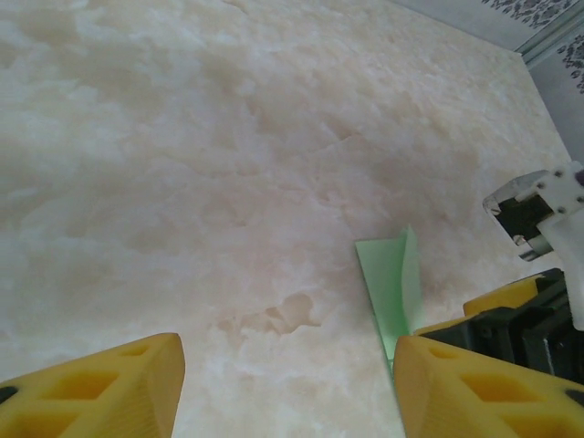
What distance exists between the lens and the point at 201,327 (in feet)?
0.764

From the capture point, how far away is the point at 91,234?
0.224 metres

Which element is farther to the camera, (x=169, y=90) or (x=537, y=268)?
(x=537, y=268)

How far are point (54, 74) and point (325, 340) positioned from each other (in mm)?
274

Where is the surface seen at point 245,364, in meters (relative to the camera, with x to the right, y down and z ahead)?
(-0.027, 0.094, 0.236)

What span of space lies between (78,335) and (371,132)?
323 millimetres

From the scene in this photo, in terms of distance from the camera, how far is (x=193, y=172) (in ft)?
0.894

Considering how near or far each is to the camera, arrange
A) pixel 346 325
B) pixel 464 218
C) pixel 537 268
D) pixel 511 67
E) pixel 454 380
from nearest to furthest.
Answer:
pixel 454 380 → pixel 346 325 → pixel 464 218 → pixel 537 268 → pixel 511 67

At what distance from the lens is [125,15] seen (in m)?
0.297

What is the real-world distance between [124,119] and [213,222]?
3.91 inches

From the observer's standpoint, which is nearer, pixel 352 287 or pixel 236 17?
pixel 352 287

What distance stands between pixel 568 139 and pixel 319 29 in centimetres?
54.4

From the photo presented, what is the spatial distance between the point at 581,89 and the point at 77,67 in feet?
2.644

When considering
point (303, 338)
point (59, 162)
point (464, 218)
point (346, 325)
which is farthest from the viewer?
point (464, 218)

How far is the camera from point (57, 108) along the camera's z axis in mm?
243

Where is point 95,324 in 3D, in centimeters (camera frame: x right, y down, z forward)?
(-11.1, 5.9, 20.6)

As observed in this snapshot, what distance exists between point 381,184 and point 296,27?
0.656 feet

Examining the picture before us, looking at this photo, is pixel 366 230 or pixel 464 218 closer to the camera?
pixel 366 230

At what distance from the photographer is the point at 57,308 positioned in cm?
20.1

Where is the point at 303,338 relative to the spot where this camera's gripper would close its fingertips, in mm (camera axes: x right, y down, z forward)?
(12, 51, 168)

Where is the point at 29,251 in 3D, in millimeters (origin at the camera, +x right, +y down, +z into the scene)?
(-148, 17, 205)

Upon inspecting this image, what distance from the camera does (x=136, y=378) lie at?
6.9 cm

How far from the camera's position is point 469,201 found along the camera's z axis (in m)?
0.423

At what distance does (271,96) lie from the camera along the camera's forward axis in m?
0.339

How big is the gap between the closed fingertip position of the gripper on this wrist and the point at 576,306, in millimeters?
149

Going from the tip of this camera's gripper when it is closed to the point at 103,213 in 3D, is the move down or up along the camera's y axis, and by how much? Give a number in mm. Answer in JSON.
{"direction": "up", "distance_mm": 40}

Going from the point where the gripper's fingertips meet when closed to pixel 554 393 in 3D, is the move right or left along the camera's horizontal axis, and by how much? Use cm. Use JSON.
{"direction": "right", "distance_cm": 4.7}
